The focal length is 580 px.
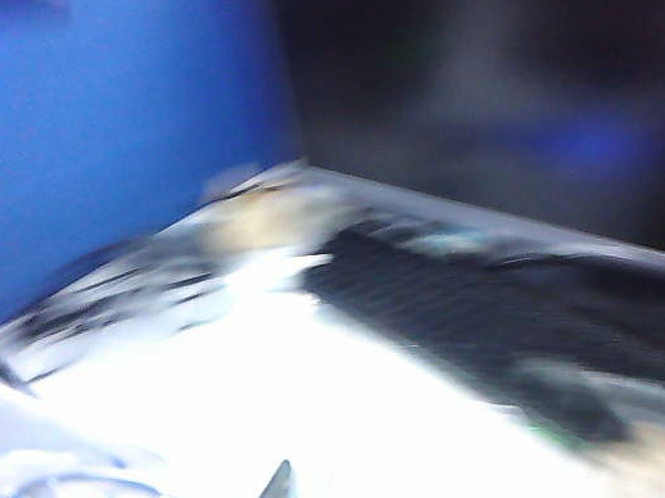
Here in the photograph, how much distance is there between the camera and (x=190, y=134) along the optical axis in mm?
815

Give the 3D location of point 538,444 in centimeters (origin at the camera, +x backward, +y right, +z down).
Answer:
(-47.3, 16.8, 16.0)

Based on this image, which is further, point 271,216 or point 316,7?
point 271,216

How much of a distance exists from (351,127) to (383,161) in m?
0.04

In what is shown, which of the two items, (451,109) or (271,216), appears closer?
(451,109)

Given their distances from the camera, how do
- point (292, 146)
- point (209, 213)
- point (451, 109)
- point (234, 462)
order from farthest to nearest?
point (209, 213) → point (292, 146) → point (234, 462) → point (451, 109)

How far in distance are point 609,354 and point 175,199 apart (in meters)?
0.59

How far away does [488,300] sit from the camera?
1.839ft

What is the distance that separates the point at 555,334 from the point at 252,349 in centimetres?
29.9

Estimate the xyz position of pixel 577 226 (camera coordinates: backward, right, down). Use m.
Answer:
(-0.450, 0.192, -0.018)

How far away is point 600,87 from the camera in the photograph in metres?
0.39

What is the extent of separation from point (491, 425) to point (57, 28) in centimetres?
59.8

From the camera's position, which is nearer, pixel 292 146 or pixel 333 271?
pixel 292 146

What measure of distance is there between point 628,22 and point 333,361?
385 mm

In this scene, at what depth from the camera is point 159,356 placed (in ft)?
2.05

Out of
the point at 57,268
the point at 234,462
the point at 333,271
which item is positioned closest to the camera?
the point at 234,462

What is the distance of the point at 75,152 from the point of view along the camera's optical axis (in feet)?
2.30

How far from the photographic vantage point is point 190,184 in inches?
33.15

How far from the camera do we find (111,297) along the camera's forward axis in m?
0.72

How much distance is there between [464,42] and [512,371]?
0.27 meters

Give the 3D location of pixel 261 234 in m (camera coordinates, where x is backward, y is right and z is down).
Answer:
(-0.746, -0.090, -0.019)

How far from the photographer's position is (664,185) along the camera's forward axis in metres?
0.40

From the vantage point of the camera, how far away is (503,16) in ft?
1.29
